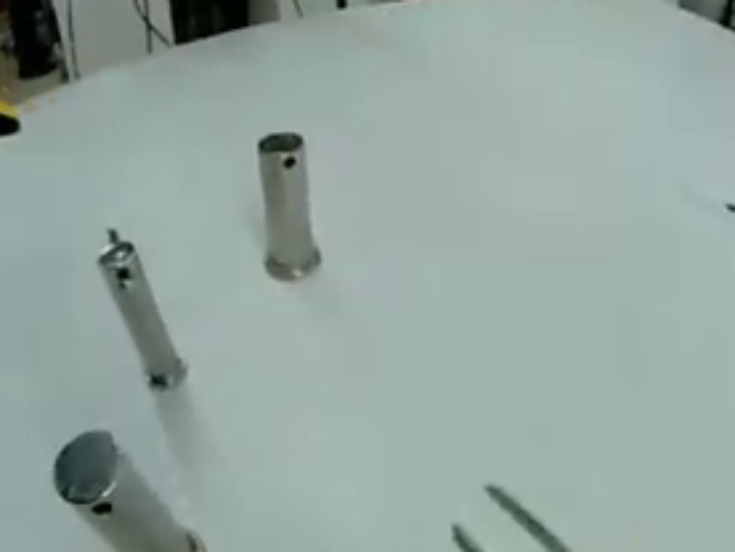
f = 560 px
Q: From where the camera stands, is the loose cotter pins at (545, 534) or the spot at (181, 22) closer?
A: The loose cotter pins at (545, 534), by the look of it.
